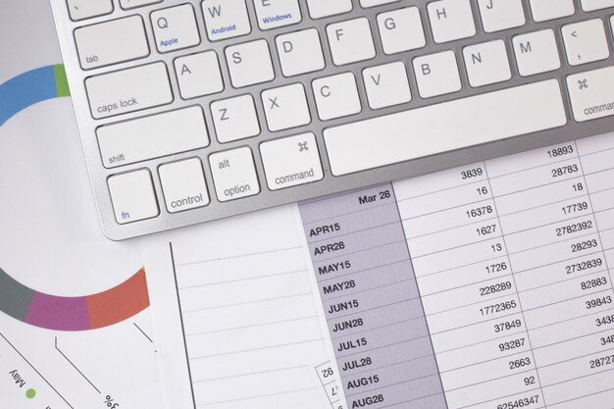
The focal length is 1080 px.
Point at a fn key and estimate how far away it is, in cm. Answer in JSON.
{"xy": [132, 196], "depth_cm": 40.0}
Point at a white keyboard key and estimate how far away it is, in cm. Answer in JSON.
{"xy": [445, 127], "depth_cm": 40.5}
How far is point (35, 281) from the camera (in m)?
0.42
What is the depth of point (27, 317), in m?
0.42
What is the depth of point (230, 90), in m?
0.40
